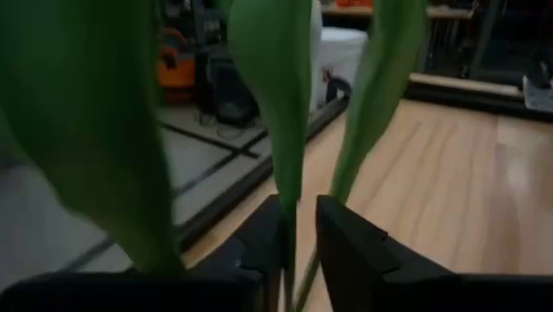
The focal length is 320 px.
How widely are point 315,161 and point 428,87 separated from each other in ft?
1.16

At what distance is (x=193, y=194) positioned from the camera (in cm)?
172.6

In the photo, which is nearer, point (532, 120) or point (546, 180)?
point (546, 180)

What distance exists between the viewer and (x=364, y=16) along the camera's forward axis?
8.329 feet

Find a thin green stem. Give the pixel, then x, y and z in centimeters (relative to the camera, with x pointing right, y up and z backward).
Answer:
(289, 242), at (0.4, -2.6, -9.4)

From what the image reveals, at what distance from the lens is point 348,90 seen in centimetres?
62.4

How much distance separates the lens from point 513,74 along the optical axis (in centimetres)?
226.8

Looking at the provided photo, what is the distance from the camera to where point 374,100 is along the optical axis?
0.08 metres

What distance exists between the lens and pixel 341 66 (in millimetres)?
2231

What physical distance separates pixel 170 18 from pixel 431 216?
3760mm

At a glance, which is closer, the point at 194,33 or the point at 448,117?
the point at 448,117

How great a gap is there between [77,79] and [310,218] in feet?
1.04

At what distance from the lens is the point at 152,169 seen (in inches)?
2.48

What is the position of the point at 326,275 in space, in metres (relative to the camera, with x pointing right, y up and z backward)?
(0.014, -0.034, -0.090)

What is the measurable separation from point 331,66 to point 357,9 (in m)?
0.67

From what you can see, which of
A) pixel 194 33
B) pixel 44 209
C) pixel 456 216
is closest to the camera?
pixel 456 216

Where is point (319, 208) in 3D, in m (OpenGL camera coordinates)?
(0.013, -0.016, -0.097)

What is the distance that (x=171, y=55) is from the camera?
2.59 m
